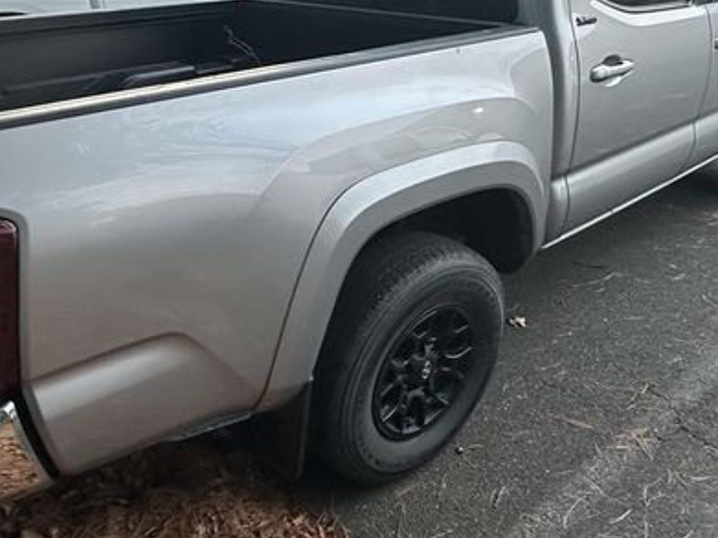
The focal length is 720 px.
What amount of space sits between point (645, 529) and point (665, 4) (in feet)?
7.00

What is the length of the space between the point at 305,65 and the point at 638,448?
182 cm

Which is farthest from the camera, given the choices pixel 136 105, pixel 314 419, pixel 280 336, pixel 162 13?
pixel 162 13

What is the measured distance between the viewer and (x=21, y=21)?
2725 millimetres

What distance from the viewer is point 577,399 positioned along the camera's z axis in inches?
115

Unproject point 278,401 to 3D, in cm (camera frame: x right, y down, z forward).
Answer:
(-22, 36, 199)

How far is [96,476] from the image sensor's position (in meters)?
2.29

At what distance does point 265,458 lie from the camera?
225 centimetres

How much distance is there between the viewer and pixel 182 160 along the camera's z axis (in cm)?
154

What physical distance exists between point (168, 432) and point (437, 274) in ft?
3.02

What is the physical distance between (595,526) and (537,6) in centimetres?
172

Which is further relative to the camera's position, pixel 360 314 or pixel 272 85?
pixel 360 314

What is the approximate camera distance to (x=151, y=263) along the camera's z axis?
1.53 metres

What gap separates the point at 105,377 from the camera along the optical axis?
1.58 metres

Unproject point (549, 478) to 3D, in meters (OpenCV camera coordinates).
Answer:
(0.65, 0.71, 2.51)

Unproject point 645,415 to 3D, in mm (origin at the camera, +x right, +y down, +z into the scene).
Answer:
(1088, 553, 2810)

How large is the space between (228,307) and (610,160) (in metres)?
1.97

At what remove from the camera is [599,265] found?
12.9ft

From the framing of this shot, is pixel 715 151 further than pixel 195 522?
Yes

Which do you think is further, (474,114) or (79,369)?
(474,114)

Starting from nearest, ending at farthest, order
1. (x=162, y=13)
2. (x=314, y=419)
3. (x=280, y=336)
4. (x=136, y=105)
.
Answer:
(x=136, y=105), (x=280, y=336), (x=314, y=419), (x=162, y=13)

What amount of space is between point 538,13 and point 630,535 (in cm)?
172

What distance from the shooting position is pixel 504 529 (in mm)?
2314
